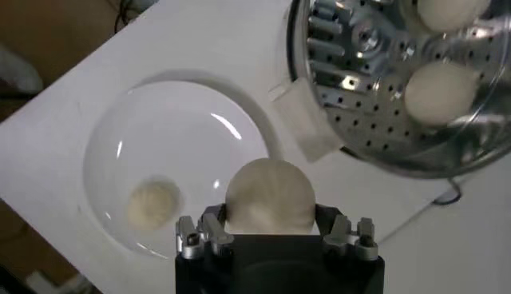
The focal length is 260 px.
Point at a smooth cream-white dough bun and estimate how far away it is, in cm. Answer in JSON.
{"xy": [441, 91], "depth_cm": 29.5}
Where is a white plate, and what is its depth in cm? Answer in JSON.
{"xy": [174, 134], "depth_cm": 45.3}
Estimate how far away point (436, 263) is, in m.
0.428
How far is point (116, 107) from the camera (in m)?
0.420
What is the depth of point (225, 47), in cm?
44.1
